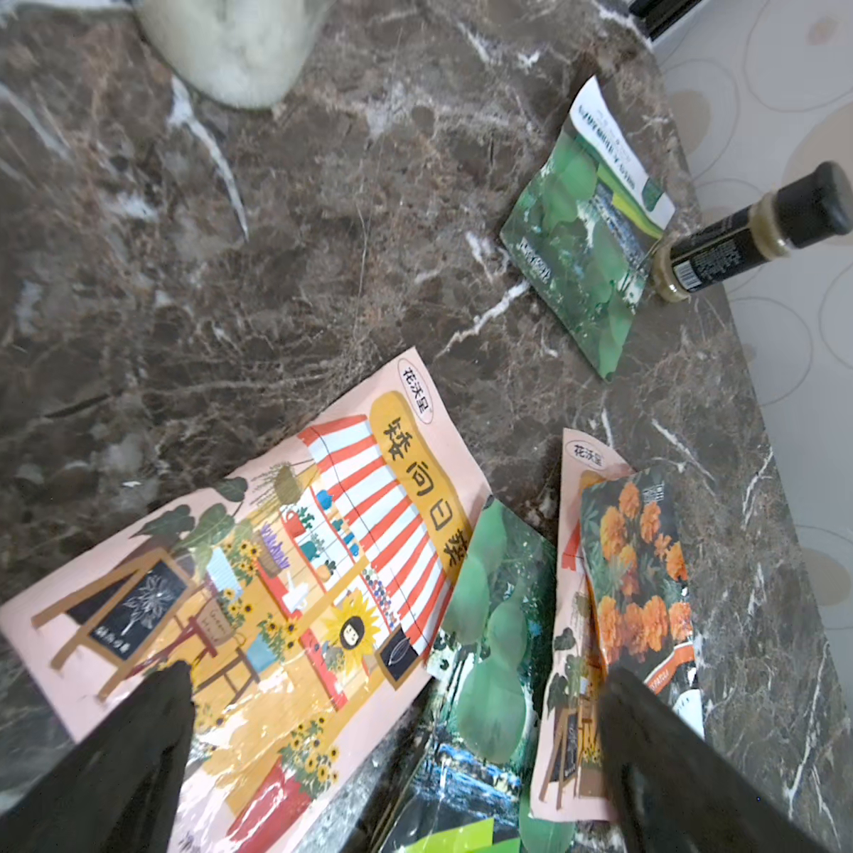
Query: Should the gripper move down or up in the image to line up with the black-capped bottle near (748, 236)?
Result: up
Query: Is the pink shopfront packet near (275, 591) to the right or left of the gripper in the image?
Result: left
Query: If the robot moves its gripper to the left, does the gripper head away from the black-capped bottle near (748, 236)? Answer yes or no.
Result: yes
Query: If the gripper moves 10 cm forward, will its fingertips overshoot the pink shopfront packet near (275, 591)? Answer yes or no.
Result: yes
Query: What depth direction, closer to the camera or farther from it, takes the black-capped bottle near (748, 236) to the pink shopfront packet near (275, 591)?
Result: closer
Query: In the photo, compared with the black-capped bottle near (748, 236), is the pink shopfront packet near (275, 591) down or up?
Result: down
